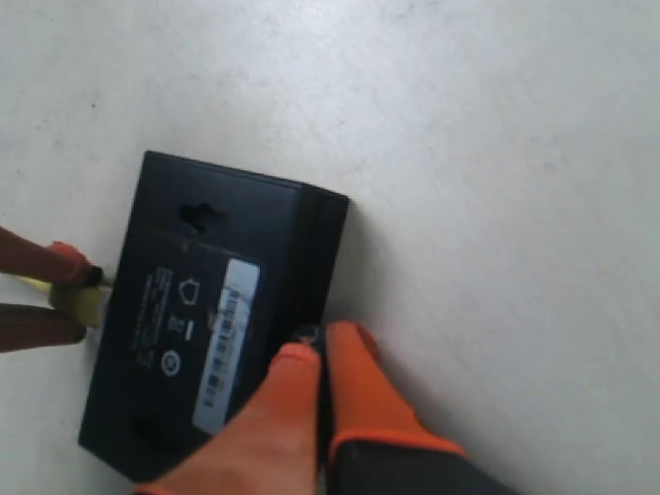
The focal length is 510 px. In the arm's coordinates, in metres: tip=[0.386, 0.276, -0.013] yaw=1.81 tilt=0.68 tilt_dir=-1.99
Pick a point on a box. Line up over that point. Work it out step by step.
Box: at (196, 308)
Where the gripper would land: (339, 356)
Gap right in the image ~ -0.023 m
Gap up in the image ~ 0.012 m
Image right, in the arm's axes = (cos(yaw), sin(yaw)) = (cos(1.81), sin(1.81)) = (-0.237, 0.972)
Image up, in the arm's axes = (-sin(yaw), cos(yaw)) = (-0.972, -0.237)
Move = gap right * image right + gap up * image up = -0.023 * (-0.237, 0.972) + 0.012 * (-0.972, -0.237) = (-0.006, -0.025) m
Target = tip + move = (0.386, 0.276) + (-0.006, -0.025) = (0.380, 0.251) m
Length of the move = sqrt((-0.006)**2 + (-0.025)**2) = 0.026 m
Lined up already (within 0.02 m)? 0.026 >= 0.02, so no
